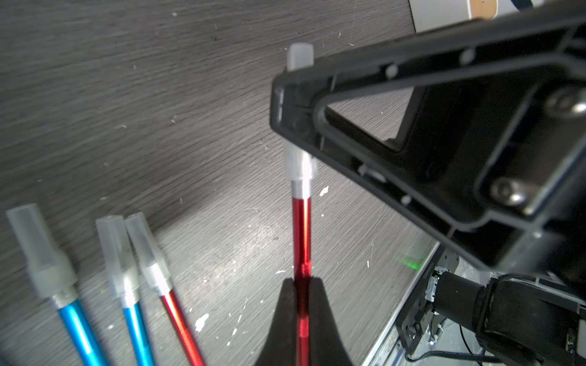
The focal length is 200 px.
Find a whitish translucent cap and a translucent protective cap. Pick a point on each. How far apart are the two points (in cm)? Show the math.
Whitish translucent cap: pixel (151, 260), depth ~ 11.7 cm
Translucent protective cap: pixel (121, 264), depth ~ 10.7 cm
Difference across the image ~ 0.9 cm
Depth difference = 11.7 - 10.7 = 1.0 cm
Straight-line distance = sqrt(difference across the image**2 + depth difference**2) = sqrt(0.9**2 + 1.0**2) = 1.3 cm
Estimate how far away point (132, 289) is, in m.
0.112
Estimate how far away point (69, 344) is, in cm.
10.5
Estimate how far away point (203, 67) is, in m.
0.133
